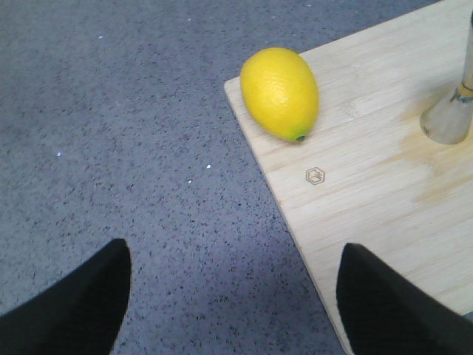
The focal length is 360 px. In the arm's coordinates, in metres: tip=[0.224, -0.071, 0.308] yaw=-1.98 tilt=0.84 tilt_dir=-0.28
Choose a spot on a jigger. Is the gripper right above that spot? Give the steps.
Jigger: at (446, 122)
Where the gripper would land: (263, 316)
Error right in the picture ≈ 0.159 m
Error up in the picture ≈ 0.152 m
Picture right, in the arm's axes = (cos(yaw), sin(yaw)) = (cos(-1.98), sin(-1.98)) = (-0.398, -0.917)
Picture up, in the arm's axes = (-sin(yaw), cos(yaw)) = (0.917, -0.398)
Move = error right × picture right + error up × picture up = 0.159 × (-0.398, -0.917) + 0.152 × (0.917, -0.398) = (0.076, -0.206) m
Target = tip + move = (0.224, -0.071) + (0.076, -0.206) = (0.300, -0.277) m
Length of the move = √(0.076² + (-0.206)²) = 0.220 m
Lined up (within 0.02 m)? 0.220 ≥ 0.02, so no
